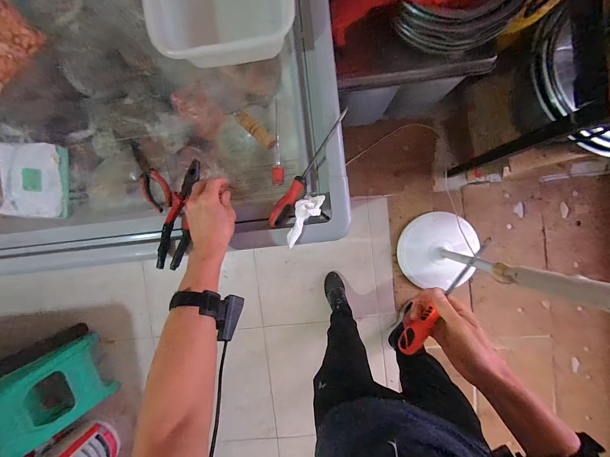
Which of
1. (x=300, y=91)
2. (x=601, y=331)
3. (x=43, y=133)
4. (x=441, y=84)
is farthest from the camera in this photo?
(x=601, y=331)

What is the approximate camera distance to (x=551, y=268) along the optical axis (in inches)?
46.95

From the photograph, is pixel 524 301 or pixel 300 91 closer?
pixel 300 91

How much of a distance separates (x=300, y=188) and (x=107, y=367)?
163.2cm

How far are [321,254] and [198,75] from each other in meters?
0.928

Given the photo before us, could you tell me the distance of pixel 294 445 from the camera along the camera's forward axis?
1.304 metres

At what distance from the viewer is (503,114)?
1.018m

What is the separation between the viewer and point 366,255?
1274mm

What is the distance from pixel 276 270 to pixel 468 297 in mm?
928

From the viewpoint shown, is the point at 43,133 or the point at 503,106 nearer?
the point at 43,133

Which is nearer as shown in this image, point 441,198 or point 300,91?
point 300,91

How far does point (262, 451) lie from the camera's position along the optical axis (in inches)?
51.52

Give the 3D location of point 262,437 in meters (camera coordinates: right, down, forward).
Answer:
(-0.214, 1.059, 1.309)

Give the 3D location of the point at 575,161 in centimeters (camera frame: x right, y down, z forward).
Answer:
(120.3, -29.9, 115.5)

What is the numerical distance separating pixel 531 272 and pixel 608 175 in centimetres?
86.9

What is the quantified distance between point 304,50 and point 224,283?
3.536ft

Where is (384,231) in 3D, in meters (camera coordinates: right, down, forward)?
(0.388, 0.016, 1.263)

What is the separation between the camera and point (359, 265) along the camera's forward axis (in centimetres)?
128.3

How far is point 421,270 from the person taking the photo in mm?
1201

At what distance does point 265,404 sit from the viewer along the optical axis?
1322 mm

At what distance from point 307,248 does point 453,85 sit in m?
0.912

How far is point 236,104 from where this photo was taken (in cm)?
65.0

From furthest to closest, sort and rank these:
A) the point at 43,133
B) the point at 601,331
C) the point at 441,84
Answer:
the point at 601,331, the point at 441,84, the point at 43,133
